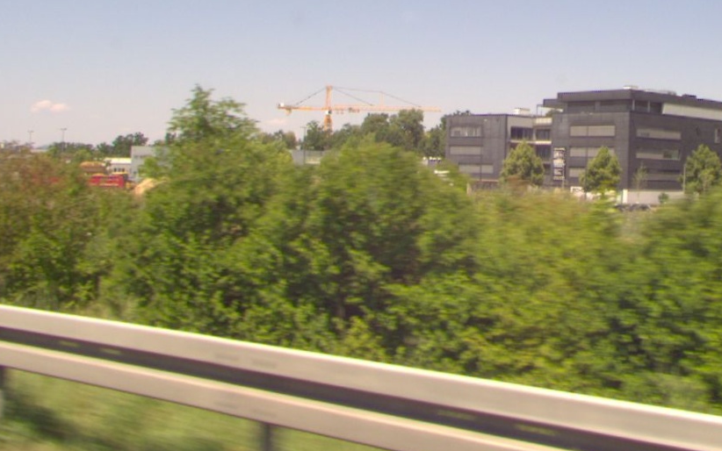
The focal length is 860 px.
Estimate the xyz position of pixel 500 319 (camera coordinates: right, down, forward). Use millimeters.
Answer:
(2555, 1658, 15763)

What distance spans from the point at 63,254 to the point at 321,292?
32.7 feet

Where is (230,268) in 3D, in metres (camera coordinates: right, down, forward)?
(-2.81, 0.89, 19.84)

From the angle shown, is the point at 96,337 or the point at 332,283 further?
the point at 96,337

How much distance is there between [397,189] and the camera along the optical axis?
1691cm

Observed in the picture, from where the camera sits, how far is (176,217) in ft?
65.4

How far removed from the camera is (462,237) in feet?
53.9

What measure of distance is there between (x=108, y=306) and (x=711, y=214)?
16.1 m

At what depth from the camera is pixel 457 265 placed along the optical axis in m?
16.9

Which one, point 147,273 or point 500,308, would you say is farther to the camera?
point 147,273

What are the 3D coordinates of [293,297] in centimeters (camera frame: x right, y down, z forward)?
(-133, 140, 1829)

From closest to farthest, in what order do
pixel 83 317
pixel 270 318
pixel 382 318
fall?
pixel 382 318
pixel 270 318
pixel 83 317

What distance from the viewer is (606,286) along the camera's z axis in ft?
46.1

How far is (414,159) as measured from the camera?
16198mm

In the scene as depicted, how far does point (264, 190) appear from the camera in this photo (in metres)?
20.8

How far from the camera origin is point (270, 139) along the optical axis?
22.4 metres

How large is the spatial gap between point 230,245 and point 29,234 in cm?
935

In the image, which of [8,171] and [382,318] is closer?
[382,318]

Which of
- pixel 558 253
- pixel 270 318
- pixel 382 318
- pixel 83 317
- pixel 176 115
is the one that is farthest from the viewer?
pixel 83 317

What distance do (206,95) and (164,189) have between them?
7.77ft

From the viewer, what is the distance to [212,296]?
19558 mm

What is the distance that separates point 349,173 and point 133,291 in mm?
7625

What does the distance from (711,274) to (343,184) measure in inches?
276
